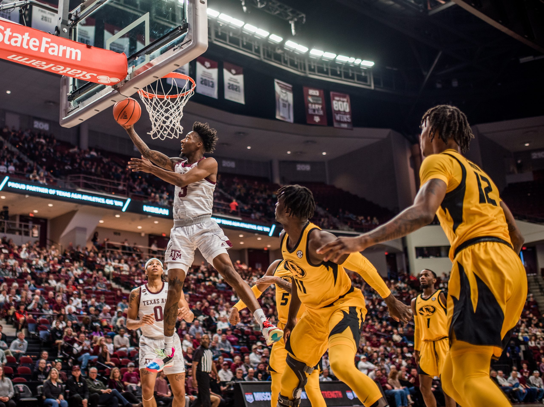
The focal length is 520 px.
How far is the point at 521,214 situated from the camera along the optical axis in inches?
1299

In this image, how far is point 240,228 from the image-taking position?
29.3m

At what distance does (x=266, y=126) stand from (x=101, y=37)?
2690cm

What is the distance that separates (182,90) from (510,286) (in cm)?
619

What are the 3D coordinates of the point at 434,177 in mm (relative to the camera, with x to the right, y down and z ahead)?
(927, -146, 2953)

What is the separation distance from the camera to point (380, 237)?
8.94 ft

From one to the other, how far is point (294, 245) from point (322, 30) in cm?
3125

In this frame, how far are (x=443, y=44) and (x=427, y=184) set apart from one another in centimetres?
3029

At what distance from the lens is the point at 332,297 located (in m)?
5.04

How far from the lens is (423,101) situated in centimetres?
3528

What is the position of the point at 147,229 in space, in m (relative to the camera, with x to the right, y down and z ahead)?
(-7.33, 1.53, 30.48)

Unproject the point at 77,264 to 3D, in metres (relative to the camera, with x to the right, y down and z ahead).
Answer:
(-7.42, 2.33, 19.75)

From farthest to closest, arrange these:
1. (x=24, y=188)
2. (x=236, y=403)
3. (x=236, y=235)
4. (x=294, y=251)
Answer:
(x=236, y=235) > (x=24, y=188) > (x=236, y=403) > (x=294, y=251)

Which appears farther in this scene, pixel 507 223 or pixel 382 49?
pixel 382 49

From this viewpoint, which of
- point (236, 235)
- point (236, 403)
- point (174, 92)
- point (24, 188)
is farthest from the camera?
point (236, 235)

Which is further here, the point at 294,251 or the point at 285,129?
the point at 285,129

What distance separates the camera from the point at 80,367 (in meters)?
11.1

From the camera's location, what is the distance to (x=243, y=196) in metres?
34.0

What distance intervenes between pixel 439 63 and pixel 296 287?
32.5m

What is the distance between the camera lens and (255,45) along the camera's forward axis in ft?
102

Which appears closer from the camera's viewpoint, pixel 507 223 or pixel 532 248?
pixel 507 223

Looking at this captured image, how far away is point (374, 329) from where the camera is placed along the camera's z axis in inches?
874

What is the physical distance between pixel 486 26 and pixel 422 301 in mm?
25408
